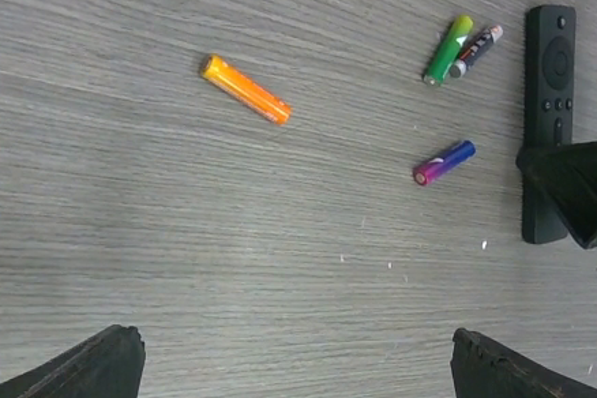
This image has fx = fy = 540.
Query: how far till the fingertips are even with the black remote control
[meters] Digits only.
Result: 0.243
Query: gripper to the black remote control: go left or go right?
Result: right
